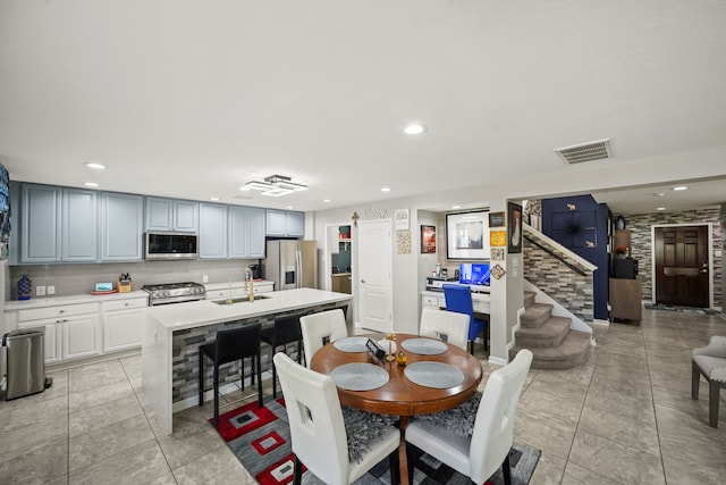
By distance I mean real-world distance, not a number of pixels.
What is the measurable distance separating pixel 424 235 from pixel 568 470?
11.3ft

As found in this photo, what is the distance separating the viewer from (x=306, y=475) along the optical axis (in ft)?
6.73

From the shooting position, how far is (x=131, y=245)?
4504mm

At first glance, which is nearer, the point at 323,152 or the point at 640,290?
the point at 323,152

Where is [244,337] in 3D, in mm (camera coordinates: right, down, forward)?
(-1052, 845, 2740)

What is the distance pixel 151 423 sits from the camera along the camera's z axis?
2.63 metres

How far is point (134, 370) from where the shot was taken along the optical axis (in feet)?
12.3

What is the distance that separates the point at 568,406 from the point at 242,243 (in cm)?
527

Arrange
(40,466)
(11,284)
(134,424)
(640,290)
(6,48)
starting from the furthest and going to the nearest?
(640,290)
(11,284)
(134,424)
(40,466)
(6,48)

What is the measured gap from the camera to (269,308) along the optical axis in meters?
3.11

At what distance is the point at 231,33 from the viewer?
1.20m

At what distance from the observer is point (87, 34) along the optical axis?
3.93ft

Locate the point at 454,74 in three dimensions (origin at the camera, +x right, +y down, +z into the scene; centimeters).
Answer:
(44, -80, 148)

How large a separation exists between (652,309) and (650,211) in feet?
7.66

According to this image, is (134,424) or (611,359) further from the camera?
(611,359)

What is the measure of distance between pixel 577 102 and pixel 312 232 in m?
5.41

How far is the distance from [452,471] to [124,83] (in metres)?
2.99

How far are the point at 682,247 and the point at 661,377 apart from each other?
5981 mm

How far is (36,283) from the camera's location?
4117mm

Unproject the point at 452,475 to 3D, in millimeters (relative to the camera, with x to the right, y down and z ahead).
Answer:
(588, 1535, 2039)

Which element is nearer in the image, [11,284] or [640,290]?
[11,284]

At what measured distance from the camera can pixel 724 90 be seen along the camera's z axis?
1.61 metres

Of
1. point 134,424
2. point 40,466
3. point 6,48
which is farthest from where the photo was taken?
point 134,424
